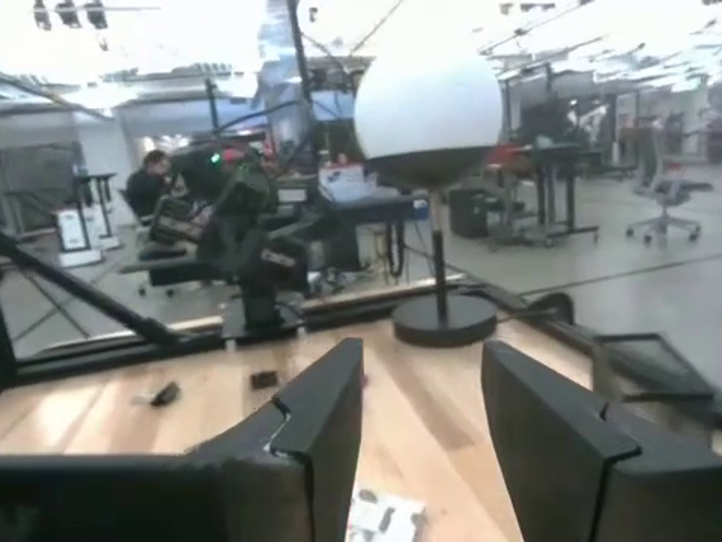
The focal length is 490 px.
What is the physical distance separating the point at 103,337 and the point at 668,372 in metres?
0.77

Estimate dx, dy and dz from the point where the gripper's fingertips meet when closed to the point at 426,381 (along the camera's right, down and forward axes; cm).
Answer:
(6.2, 10.9, 45.6)

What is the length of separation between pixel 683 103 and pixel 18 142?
509.1 cm

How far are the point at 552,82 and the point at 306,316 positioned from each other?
12.079ft

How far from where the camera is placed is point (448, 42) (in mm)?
603

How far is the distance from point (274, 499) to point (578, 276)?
3.85 meters

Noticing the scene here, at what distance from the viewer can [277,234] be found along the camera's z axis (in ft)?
2.10

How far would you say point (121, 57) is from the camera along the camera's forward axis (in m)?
3.71

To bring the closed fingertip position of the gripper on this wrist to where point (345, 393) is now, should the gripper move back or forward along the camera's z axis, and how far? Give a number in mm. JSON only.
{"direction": "back", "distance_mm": 31}

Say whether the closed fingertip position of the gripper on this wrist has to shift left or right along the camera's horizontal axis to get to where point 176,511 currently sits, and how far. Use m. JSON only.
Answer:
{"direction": "left", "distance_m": 0.028}

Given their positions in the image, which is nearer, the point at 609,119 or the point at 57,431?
the point at 57,431

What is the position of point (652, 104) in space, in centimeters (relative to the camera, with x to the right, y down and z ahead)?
(227.7, -130.0, 371.6)

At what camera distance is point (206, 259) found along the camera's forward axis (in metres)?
0.57

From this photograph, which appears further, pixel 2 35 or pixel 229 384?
pixel 2 35

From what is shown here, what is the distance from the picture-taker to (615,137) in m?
3.81

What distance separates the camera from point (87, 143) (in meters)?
3.82

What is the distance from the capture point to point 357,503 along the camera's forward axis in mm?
364

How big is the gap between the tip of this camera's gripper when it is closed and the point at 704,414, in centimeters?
27.3

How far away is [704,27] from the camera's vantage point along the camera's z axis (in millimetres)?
3534

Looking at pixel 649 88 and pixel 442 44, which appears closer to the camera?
pixel 442 44

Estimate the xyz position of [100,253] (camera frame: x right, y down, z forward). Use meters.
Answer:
(-2.070, -0.137, 3.935)

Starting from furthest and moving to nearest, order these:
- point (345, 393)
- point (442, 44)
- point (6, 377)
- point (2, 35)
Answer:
point (2, 35), point (6, 377), point (442, 44), point (345, 393)

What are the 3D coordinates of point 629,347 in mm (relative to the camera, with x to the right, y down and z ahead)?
(217, 61, 384)

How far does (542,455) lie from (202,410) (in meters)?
0.54

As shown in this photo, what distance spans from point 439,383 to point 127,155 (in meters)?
3.98

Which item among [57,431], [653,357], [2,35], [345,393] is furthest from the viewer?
[2,35]

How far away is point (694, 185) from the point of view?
3835 mm
